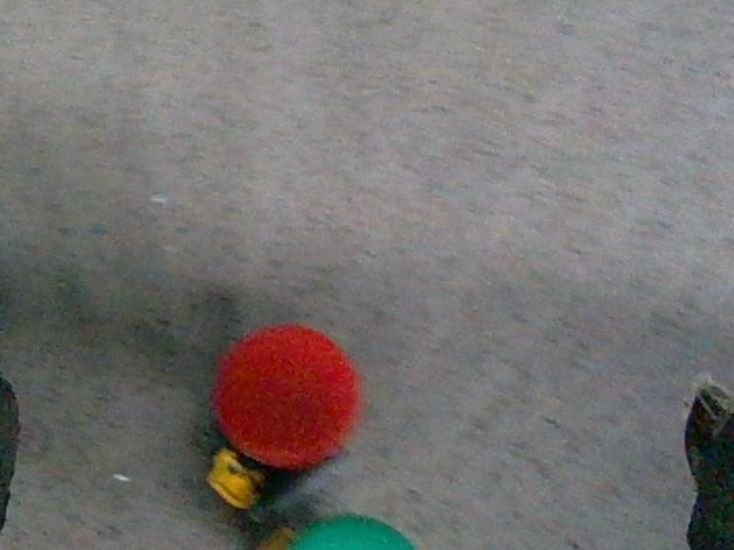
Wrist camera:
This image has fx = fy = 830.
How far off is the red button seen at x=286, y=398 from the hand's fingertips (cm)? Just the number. 10.5
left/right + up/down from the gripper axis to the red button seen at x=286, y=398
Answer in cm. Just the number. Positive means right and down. (-0.5, 6.9)
